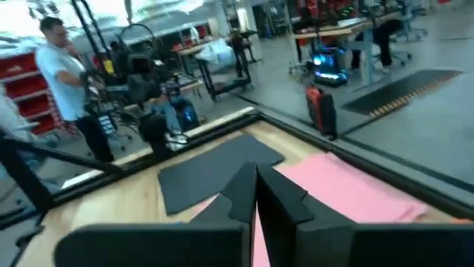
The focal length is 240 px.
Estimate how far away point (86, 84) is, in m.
2.22
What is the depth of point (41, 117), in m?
4.15
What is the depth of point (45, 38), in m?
2.16
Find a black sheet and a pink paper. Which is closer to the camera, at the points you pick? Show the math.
Black sheet: at (193, 180), depth ≈ 63.4 cm
Pink paper: at (358, 196), depth ≈ 42.6 cm
Depths: 42.6 < 63.4
Closer: pink paper
